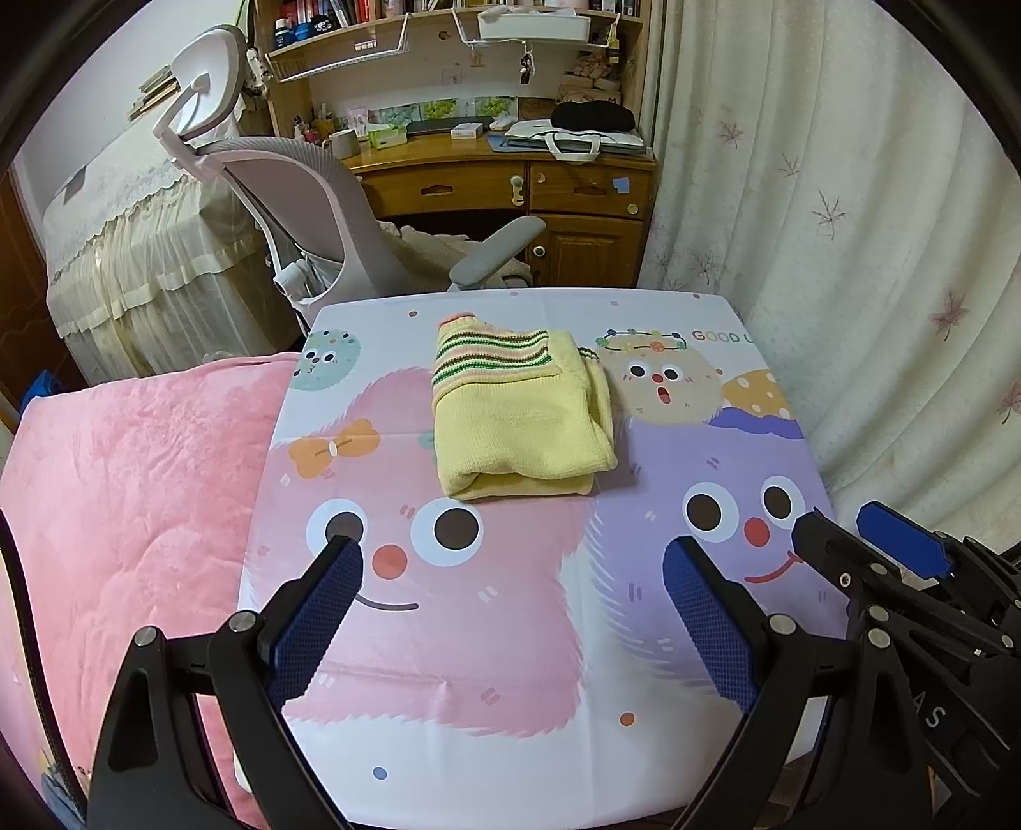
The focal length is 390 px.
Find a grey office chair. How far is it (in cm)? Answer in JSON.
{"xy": [307, 211], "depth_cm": 48.1}
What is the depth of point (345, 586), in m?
0.100
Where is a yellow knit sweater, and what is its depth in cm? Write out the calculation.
Pixel: (521, 415)
Edges: (431, 408), (611, 400)
Size in the image = √((611 − 431)² + (408 − 400)²) = 180 px
True size ≈ 17.5 cm
Distance from the camera = focal length × true size / size in the image = 390 × 17.5 / 180 = 37.9 cm
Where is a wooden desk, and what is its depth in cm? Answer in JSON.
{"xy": [511, 186], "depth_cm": 91.5}
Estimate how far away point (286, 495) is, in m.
0.377
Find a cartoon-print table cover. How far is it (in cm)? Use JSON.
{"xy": [511, 639], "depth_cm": 30.1}
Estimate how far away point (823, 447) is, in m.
0.403
